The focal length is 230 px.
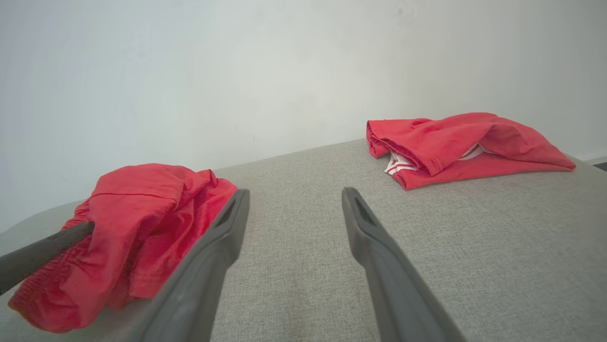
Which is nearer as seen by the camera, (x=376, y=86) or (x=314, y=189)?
(x=314, y=189)

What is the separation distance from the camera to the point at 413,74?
524 millimetres

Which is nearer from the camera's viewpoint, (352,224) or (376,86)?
(352,224)

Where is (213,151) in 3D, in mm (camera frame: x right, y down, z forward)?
(-240, -98, 611)

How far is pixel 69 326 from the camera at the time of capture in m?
0.169

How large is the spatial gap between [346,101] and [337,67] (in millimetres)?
76

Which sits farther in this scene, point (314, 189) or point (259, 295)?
point (314, 189)

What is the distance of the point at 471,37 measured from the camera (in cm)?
48.8

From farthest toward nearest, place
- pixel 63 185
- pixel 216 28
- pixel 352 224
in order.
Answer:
pixel 63 185 → pixel 216 28 → pixel 352 224

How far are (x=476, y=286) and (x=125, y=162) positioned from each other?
775 mm

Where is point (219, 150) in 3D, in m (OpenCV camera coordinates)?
(-0.224, -0.099, 0.610)

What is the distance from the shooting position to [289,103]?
55.4 centimetres

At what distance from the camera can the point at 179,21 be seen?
1.556ft

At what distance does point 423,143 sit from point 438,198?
0.070 meters

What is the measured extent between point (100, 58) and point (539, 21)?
97.0 cm

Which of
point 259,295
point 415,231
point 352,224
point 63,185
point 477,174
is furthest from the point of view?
point 63,185

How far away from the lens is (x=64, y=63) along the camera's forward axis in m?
0.507

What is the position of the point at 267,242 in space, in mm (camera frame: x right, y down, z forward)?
(-39, 56, 239)

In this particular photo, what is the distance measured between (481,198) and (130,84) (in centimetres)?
70.7

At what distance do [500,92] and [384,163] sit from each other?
1.504 ft

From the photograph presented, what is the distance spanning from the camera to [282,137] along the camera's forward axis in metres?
0.594

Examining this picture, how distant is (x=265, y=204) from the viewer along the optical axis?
0.294 metres

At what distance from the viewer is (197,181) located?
0.921ft
